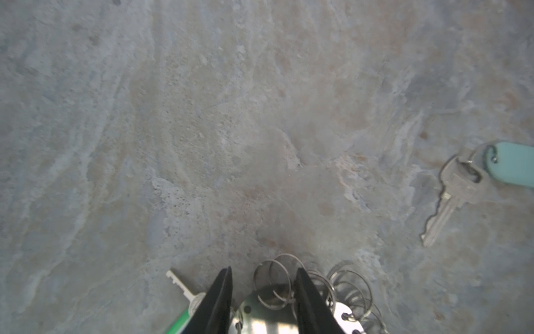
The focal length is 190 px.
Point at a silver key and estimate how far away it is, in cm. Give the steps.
Pixel: (462, 190)
Edges: (425, 247), (473, 164)
Size in pixels = sqrt((473 - 425)^2 + (247 - 164)^2) = 96 px
Physical size ≈ 5.3 cm
Distance = focal length * physical size / size in pixels = 190 * 5.3 / 96 = 10.5 cm
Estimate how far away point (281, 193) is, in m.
0.110
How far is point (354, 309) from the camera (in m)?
0.106
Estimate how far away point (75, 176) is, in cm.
11.2
